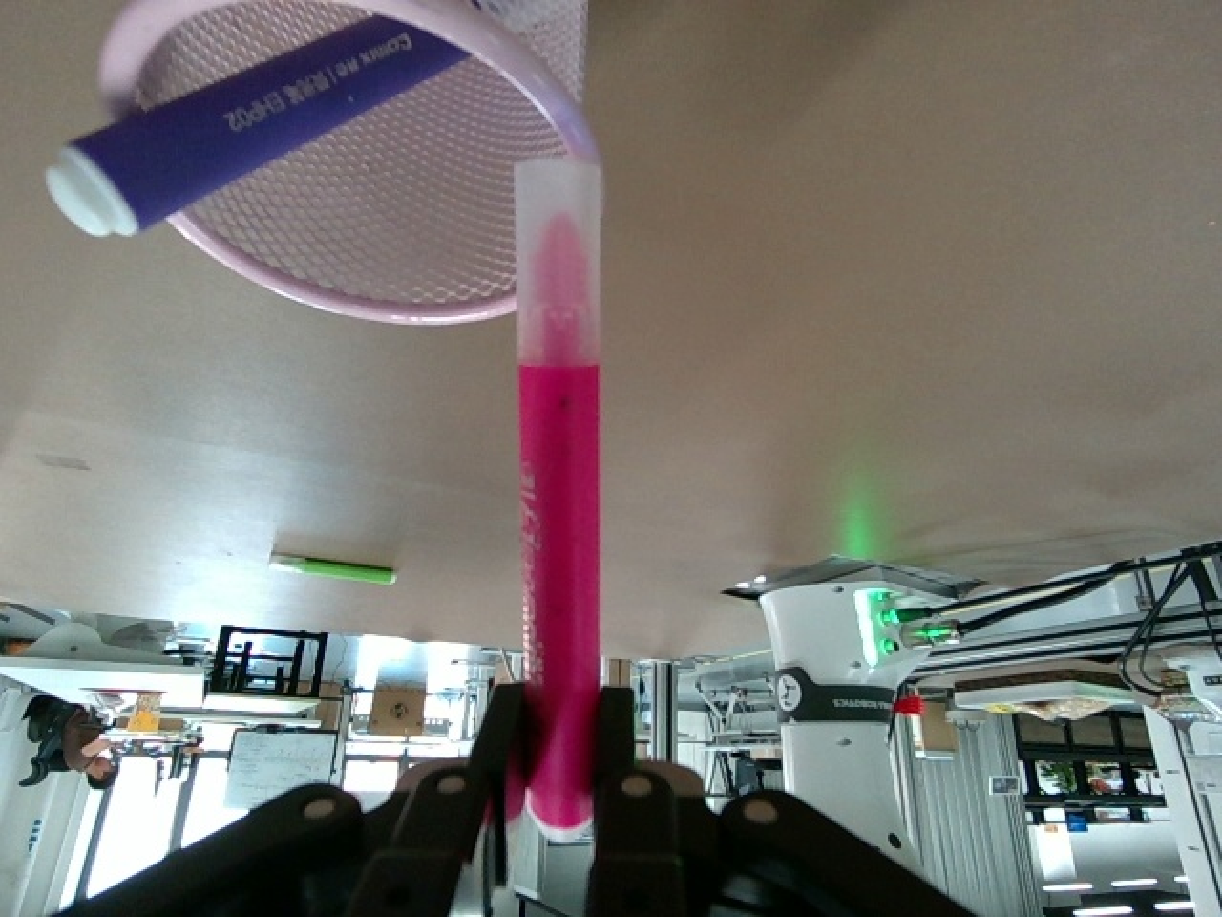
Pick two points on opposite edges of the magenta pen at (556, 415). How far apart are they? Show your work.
Physical span ≈ 12.5 cm
Opposite edges: (552, 835), (560, 157)
Span in pixels = sqrt((560 - 552)^2 + (835 - 157)^2) = 678 px
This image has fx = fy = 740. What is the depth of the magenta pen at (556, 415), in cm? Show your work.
Distance = focal length * physical span / span in pixels = 740 * 12.5 / 678 = 13.6 cm
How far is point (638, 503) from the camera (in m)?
0.592
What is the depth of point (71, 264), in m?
0.323
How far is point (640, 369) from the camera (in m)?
0.395
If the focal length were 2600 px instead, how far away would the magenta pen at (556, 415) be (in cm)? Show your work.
Distance = focal length * physical span / span in pixels = 2600 * 12.5 / 678 = 47.9 cm
